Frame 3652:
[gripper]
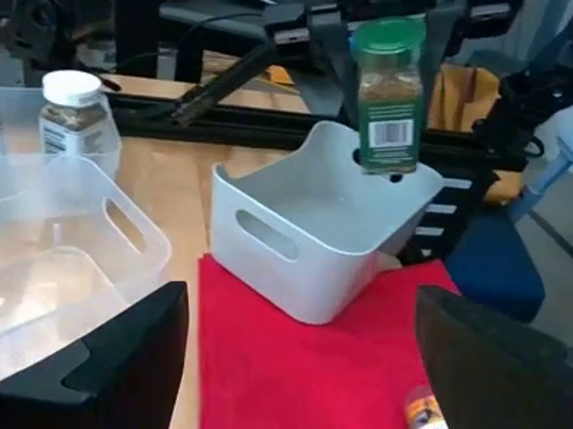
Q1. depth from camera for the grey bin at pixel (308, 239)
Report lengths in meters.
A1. 0.317 m.

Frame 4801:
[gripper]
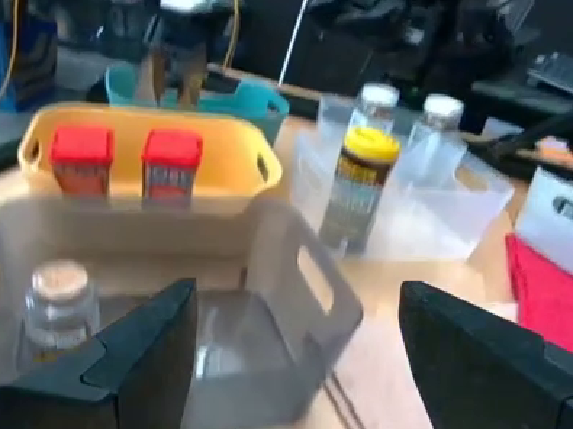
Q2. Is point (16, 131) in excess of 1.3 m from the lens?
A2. Yes.

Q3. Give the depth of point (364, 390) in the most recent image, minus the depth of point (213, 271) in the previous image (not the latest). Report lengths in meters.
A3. -0.077 m.

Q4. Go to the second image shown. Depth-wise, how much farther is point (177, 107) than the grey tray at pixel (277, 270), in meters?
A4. 0.160 m.

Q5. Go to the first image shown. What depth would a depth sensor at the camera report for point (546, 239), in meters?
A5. 2.105 m.

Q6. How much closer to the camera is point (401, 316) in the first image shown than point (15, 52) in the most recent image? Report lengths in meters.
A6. 2.203 m.

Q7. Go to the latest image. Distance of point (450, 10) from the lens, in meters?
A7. 0.654 m.

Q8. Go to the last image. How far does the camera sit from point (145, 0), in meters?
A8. 2.087 m.

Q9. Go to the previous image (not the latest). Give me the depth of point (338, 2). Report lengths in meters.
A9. 0.361 m.

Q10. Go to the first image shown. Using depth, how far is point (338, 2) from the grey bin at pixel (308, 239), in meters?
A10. 0.185 m.

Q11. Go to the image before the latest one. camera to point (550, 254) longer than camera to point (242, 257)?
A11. Yes.

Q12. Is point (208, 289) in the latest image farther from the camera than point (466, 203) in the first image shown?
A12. No.

